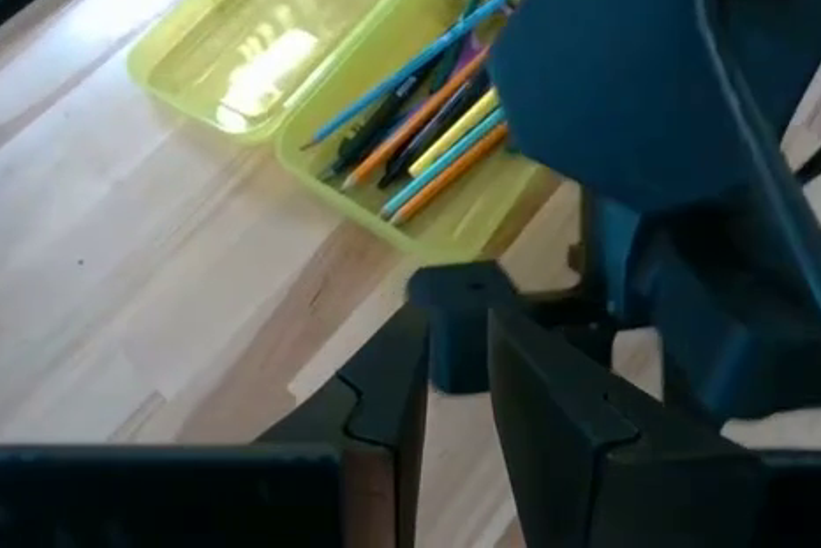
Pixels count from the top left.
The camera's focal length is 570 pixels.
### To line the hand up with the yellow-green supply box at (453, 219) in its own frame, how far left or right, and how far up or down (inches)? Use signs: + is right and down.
[0.5, 2.1]

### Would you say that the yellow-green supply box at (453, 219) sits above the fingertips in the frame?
yes

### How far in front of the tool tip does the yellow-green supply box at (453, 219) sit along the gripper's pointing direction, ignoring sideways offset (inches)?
9.0

